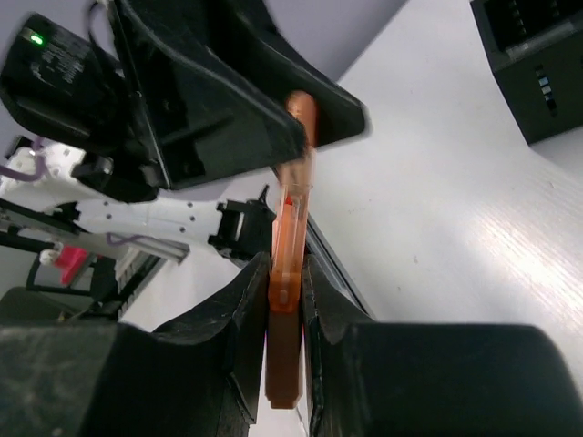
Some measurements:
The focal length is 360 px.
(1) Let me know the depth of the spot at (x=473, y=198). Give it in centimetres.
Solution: 41.1 centimetres
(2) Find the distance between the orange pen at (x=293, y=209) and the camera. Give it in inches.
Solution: 5.0 inches
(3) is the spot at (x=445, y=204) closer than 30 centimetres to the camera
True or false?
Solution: false
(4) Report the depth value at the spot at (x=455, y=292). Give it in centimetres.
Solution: 38.4 centimetres
